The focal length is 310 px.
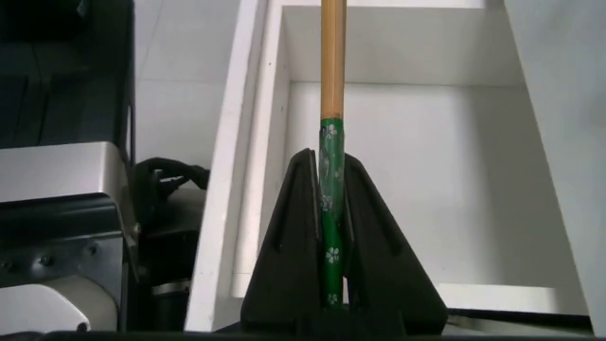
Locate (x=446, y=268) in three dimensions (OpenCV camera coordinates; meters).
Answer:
(0.171, 0.120, 0.367)

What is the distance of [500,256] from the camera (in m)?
0.37

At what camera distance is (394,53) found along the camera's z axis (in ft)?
1.34

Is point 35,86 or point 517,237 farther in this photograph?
point 517,237

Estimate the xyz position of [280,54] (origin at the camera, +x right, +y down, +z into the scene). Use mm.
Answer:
(-25, -132, 363)

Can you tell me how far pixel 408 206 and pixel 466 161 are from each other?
10.5 centimetres

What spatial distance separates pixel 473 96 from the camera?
1.505 ft

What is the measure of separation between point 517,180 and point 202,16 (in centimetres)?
109.2

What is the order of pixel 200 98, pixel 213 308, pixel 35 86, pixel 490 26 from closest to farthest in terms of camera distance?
1. pixel 213 308
2. pixel 35 86
3. pixel 490 26
4. pixel 200 98

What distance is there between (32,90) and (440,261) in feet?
1.50

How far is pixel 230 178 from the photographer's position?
0.806 ft

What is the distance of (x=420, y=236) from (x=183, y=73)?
2.981 feet

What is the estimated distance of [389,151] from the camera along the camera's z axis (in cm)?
42.9

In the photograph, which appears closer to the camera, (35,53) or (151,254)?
(35,53)

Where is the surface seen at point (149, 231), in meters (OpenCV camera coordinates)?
(-0.285, 0.119, 0.577)

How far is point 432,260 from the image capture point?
0.37 metres

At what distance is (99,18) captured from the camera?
31.0 cm

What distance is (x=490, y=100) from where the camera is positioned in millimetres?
453

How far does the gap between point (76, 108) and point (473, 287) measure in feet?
1.22

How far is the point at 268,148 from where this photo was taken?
0.31 meters

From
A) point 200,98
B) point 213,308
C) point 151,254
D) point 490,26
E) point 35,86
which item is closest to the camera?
point 213,308

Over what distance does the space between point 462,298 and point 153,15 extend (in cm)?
128.8
